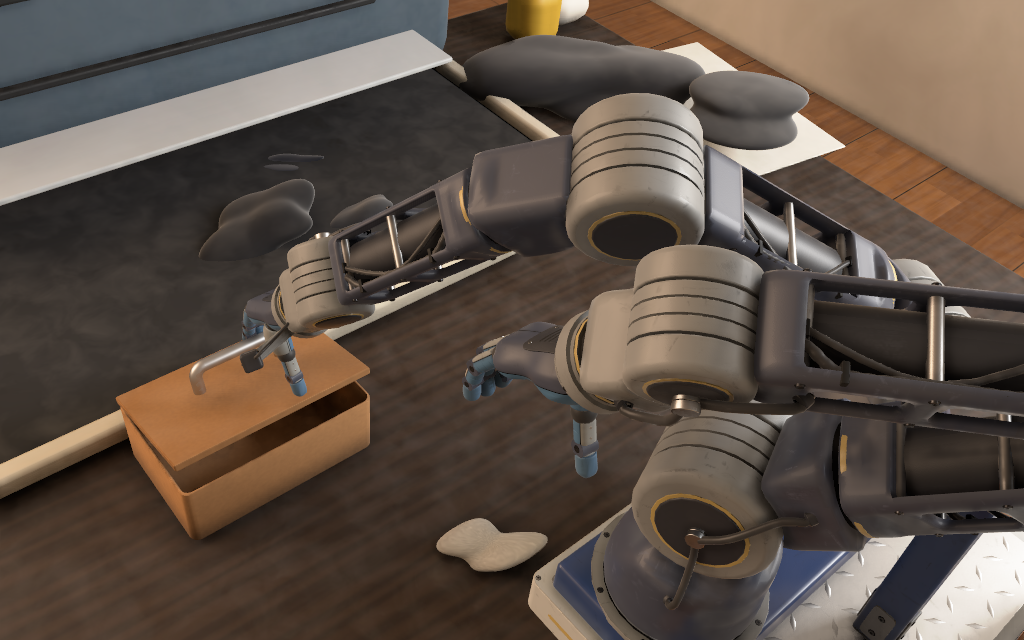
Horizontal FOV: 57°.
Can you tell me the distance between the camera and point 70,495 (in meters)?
1.08

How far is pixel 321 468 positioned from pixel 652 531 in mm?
522

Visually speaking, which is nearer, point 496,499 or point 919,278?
point 919,278

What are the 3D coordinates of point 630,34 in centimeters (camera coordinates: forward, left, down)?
(366.3, -46.3, -111.7)

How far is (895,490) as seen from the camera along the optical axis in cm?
61.2

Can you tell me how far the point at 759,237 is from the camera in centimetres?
70.3

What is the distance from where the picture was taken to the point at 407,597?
1.03 m

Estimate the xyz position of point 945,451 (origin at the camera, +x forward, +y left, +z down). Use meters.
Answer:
(0.600, -0.278, 0.084)

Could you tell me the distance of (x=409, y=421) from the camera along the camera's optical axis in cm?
120.8

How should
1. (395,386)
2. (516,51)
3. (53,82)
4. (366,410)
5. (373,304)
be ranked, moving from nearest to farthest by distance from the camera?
(373,304) < (366,410) < (395,386) < (53,82) < (516,51)

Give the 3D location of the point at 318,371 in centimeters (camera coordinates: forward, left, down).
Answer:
(108.1, 22.3, 5.9)

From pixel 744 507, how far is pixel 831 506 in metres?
0.06

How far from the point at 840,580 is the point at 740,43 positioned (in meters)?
3.10

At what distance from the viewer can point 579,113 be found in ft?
5.75

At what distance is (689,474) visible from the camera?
678 millimetres

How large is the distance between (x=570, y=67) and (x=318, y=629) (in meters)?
1.15

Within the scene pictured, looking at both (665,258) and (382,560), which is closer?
(665,258)

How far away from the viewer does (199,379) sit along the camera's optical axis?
102.3 centimetres

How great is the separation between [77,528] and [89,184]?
625 millimetres

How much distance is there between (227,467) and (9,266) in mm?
476

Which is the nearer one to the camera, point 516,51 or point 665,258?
point 665,258

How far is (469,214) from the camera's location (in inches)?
27.29

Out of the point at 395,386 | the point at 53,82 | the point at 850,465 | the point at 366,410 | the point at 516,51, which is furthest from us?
the point at 516,51
